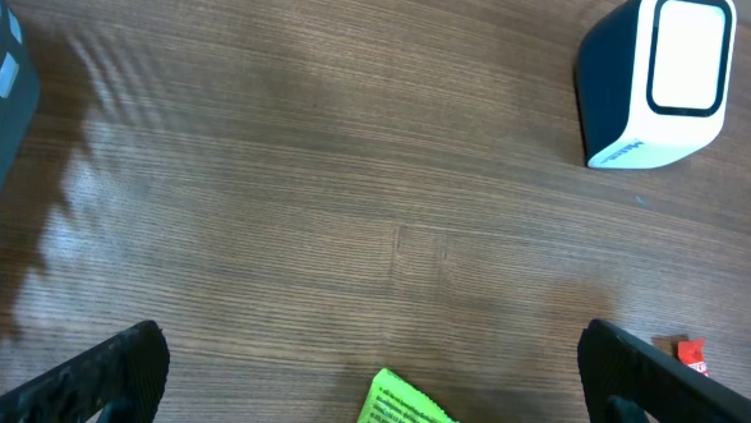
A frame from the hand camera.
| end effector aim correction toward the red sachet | 25.5 centimetres right, 18.4 centimetres down |
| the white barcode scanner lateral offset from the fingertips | 19.6 centimetres right |
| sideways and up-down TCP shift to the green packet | 1.5 centimetres right, 16.2 centimetres down |
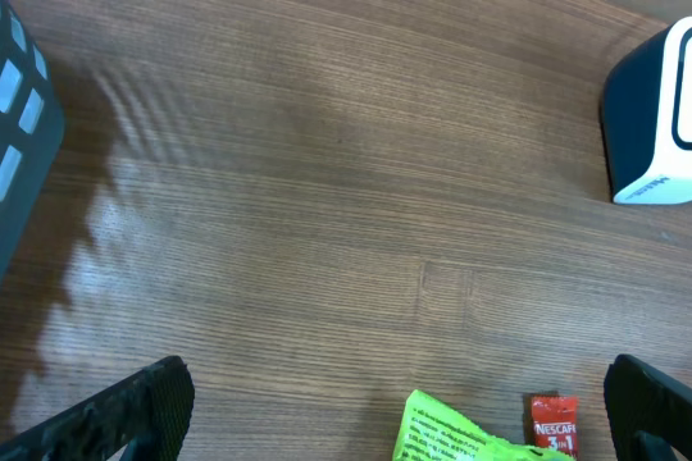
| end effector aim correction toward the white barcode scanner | 19.7 centimetres right, 3.2 centimetres up |
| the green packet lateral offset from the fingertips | 2.4 centimetres right |
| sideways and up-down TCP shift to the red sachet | 10.5 centimetres right, 16.7 centimetres down |
